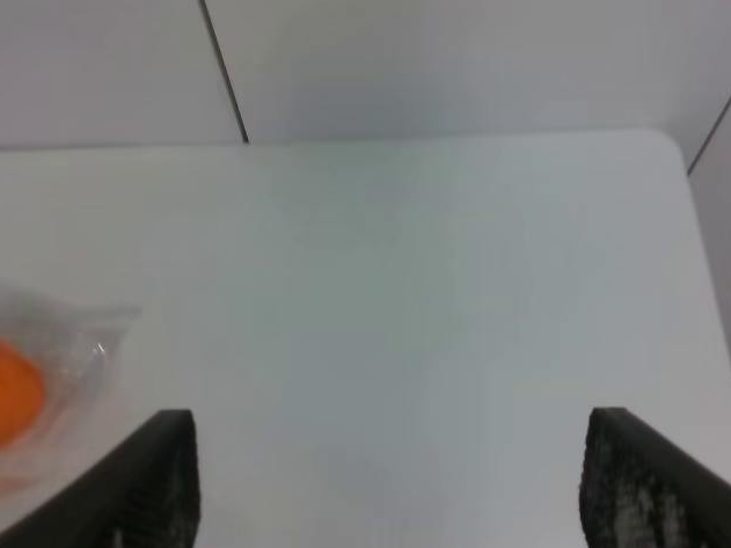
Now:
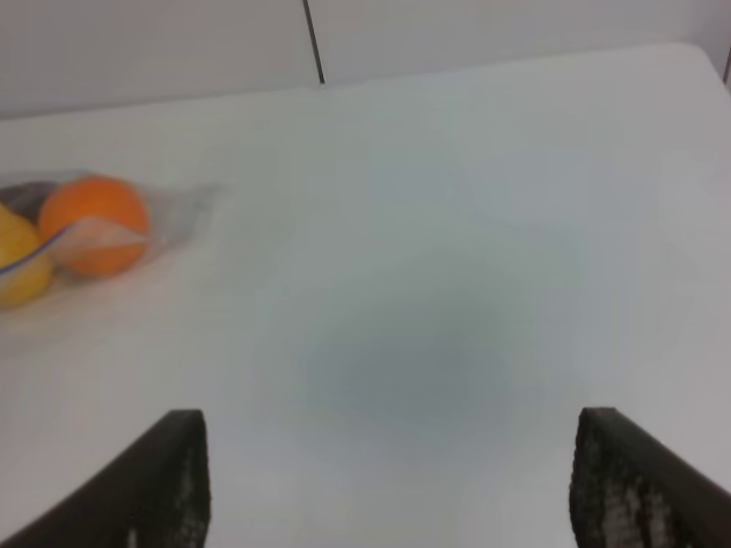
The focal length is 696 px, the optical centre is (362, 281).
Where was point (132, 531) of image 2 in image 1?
on the gripper
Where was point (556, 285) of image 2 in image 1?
[495, 522]
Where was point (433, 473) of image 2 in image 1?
out of view
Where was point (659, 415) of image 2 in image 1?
out of view
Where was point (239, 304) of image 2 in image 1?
hidden
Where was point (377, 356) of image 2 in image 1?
out of view
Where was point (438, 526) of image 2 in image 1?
out of view
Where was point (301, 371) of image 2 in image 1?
out of view
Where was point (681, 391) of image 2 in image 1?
out of view
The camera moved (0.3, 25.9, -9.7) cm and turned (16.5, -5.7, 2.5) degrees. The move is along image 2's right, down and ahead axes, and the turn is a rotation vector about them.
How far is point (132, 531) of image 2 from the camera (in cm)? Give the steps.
In image 1: it moves with the camera, so can't triangulate
Estimated depth ≈ 8.9 cm
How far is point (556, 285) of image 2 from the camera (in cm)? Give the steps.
In image 1: (495, 522)
Lens distortion: small
Corrected for the turn = (495, 522) rotated by (-16.5, 5.7, -2.5) degrees = (615, 781)
Parallax in y = 781 − 285 = 496 px
Pixels from centre = 781 − 281 = 500 px
Depth = (focal length × move down − pixels from centre × move ahead) / parallax = (696 × 25.9 − 500 × (-9.7)) / 496 = (18026.4 − (-4850)) / 496 = 22876.4 / 496 = 46.1 cm
